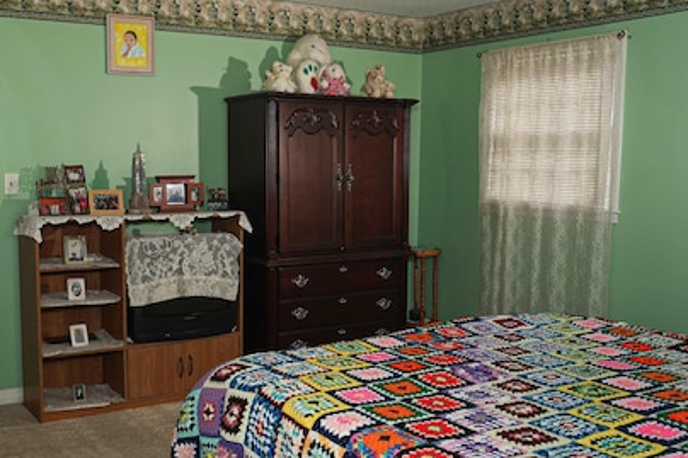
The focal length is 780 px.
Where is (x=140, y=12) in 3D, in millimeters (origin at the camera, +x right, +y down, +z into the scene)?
(-1214, -1290, 4574)

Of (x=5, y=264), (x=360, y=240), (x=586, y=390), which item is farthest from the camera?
(x=360, y=240)

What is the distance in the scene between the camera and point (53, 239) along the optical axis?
4291 millimetres

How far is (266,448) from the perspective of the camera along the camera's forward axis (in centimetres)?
232

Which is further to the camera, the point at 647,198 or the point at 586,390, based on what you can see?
the point at 647,198

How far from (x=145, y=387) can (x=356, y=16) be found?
2894mm

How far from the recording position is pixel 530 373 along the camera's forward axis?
2.69m

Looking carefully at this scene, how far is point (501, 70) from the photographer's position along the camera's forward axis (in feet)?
16.9

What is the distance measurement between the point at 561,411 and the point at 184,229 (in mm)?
2771

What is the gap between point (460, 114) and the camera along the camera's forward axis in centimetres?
559

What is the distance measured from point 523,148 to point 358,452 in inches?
134

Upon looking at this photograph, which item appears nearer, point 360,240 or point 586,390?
point 586,390

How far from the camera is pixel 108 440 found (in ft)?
12.5

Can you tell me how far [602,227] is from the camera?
15.1ft

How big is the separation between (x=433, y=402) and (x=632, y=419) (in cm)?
55

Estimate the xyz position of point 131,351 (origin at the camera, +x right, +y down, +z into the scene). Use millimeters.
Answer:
(-1189, 688, 4252)

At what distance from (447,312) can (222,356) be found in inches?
75.9

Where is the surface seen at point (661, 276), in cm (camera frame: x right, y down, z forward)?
(171, 26, 441)

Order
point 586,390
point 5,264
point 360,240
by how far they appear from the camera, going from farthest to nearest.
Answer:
point 360,240 > point 5,264 > point 586,390

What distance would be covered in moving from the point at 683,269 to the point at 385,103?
201cm

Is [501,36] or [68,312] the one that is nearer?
[68,312]

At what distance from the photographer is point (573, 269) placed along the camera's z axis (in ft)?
15.7

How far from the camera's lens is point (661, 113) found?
4.37 meters
